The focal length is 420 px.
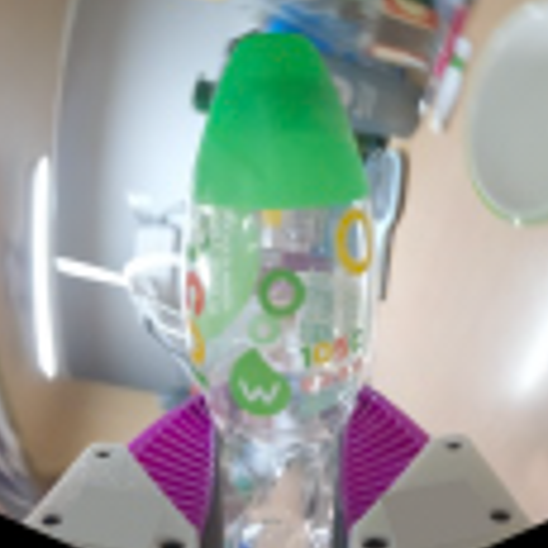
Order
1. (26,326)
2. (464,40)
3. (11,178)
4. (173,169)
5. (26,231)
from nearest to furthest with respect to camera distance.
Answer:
1. (464,40)
2. (11,178)
3. (26,231)
4. (26,326)
5. (173,169)

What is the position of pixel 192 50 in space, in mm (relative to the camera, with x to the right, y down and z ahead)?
(-134, -358, 597)

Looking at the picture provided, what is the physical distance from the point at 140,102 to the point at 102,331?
481mm

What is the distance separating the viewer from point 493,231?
0.285 m

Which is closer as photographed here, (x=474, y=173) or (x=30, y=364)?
(x=474, y=173)

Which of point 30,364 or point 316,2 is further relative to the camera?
point 30,364

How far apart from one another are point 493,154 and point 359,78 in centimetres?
25.0

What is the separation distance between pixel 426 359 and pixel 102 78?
0.638 meters

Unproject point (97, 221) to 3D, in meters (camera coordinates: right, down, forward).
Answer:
(-0.335, -0.092, 0.738)

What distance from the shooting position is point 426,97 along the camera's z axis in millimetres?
389

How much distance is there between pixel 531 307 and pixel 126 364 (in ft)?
2.756

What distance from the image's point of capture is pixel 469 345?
29.9 centimetres

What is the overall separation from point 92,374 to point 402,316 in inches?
29.90

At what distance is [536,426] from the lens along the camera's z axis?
0.212 metres

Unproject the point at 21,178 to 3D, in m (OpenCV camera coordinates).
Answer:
(-0.313, -0.107, 0.436)

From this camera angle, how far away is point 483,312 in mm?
287

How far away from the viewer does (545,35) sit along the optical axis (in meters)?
0.136

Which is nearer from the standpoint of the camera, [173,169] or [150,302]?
[173,169]

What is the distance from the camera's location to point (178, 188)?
0.718m

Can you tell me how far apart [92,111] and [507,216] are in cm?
68.1

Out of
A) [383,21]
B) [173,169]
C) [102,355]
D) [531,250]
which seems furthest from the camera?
[102,355]

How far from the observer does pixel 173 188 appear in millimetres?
717

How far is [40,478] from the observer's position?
22.48 inches
